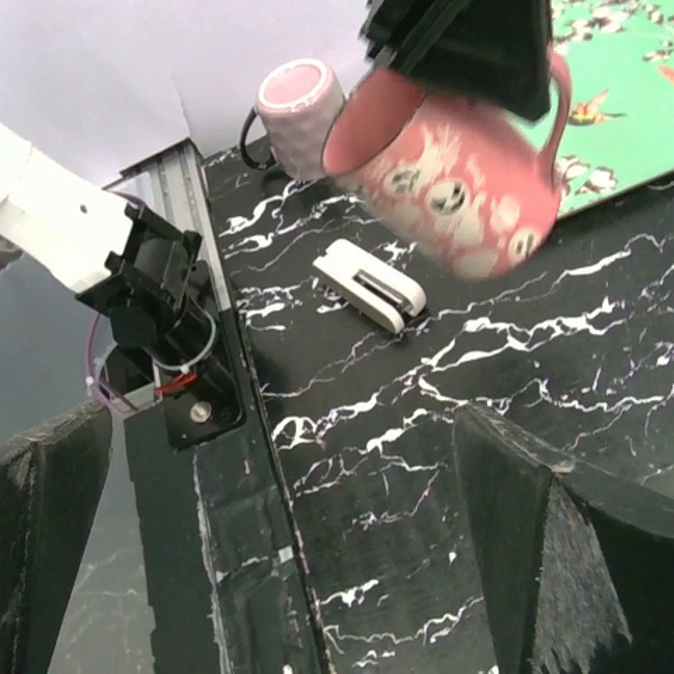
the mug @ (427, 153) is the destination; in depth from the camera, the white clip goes closer
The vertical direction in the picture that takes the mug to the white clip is down.
